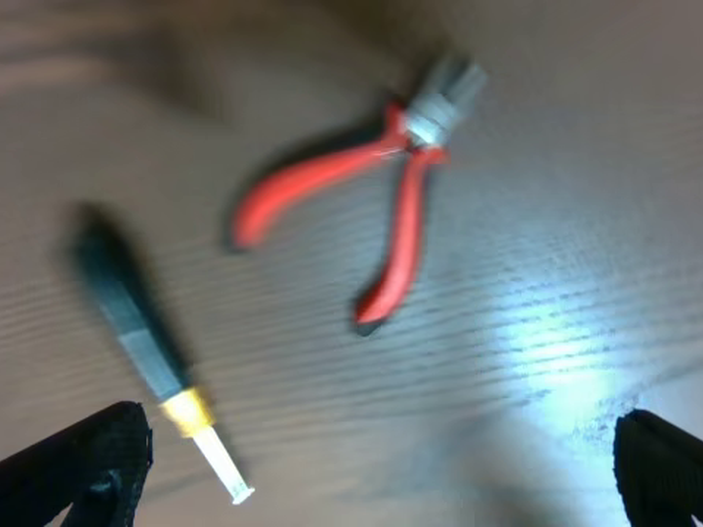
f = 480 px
left or right the small black-handled screwdriver located at x=112, y=277:
left
TCP to the small black-handled screwdriver located at x=112, y=277 along tool axis:
4 inches
